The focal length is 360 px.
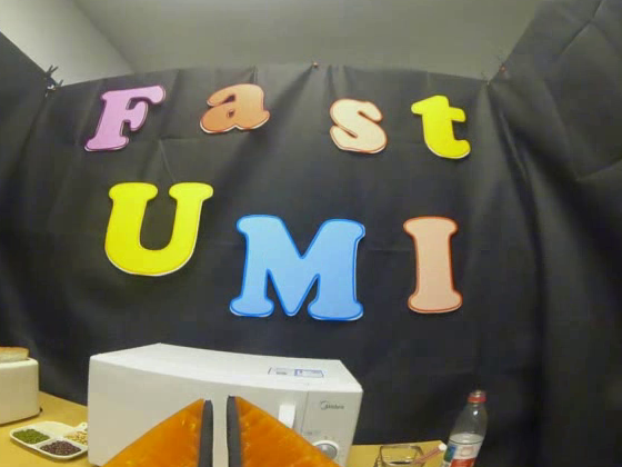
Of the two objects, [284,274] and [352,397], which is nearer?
[352,397]

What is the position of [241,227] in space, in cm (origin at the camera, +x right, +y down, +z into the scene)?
(-18.1, -1.9, 94.5)

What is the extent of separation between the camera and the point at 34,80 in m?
1.03

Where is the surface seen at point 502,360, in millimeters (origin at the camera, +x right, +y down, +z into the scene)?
(534, 364, 823)

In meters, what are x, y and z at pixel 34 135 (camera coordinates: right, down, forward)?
(-0.987, -0.451, 1.020)

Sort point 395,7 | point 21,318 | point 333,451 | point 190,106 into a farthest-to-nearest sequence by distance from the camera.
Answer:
point 395,7
point 190,106
point 21,318
point 333,451

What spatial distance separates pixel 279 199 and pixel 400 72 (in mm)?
773

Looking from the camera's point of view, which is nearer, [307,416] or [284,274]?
[307,416]

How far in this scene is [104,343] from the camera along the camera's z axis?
2.667 feet

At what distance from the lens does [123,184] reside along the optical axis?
0.99 m

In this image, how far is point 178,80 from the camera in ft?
3.81

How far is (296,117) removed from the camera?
3.602 ft

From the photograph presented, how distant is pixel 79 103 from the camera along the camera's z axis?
109.7 centimetres

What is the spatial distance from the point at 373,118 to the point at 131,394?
1.08m

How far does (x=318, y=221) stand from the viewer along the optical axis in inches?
37.94

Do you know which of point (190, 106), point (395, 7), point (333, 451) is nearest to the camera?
point (333, 451)

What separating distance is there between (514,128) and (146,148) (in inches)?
47.60

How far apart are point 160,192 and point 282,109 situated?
492 mm

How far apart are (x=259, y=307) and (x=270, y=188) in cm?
37.2

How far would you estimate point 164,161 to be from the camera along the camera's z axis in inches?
40.44

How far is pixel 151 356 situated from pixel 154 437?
494 millimetres

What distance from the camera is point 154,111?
110.2cm

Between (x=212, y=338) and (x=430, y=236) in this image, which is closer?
(x=212, y=338)
